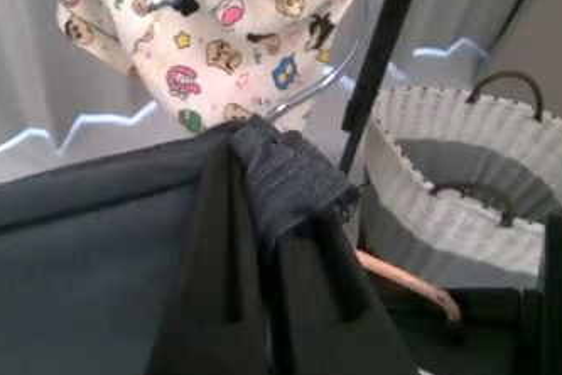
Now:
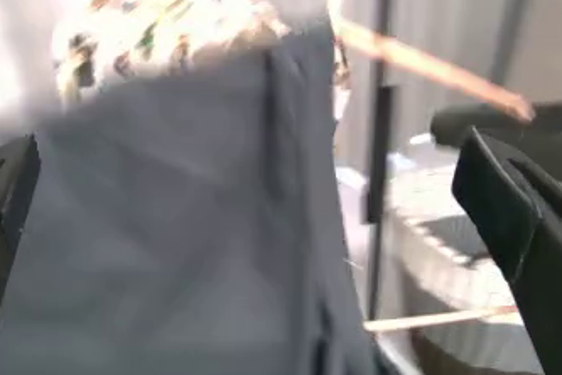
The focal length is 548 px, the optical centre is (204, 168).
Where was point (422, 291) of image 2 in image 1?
[382, 206]
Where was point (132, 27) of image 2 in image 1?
out of view
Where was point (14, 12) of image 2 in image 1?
out of view
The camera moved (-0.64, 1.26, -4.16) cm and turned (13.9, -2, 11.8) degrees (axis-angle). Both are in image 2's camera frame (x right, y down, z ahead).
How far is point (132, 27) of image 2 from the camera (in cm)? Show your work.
Same point in image 1: out of view, so can't triangulate
Estimated depth ≈ 73.3 cm
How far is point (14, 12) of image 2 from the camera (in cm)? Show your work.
Same point in image 1: out of view, so can't triangulate
Estimated depth ≈ 120.4 cm
